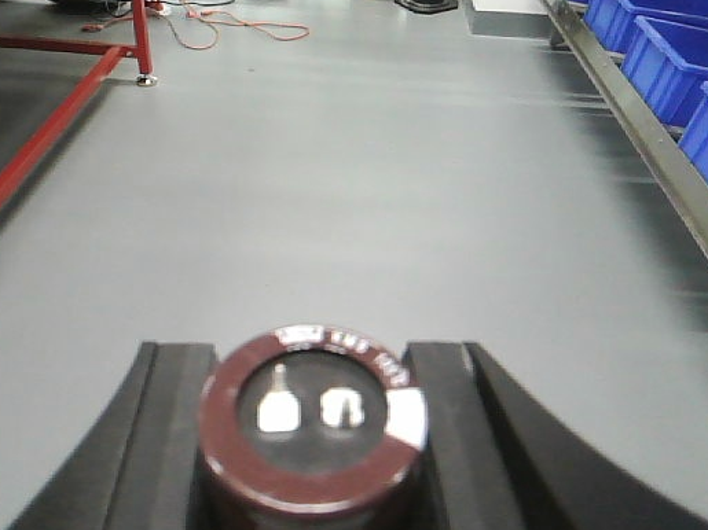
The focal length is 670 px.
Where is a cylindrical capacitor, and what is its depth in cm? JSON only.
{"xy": [314, 424], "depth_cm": 9.8}
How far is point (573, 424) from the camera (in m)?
1.37
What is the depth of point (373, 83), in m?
2.67
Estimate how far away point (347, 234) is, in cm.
186.1
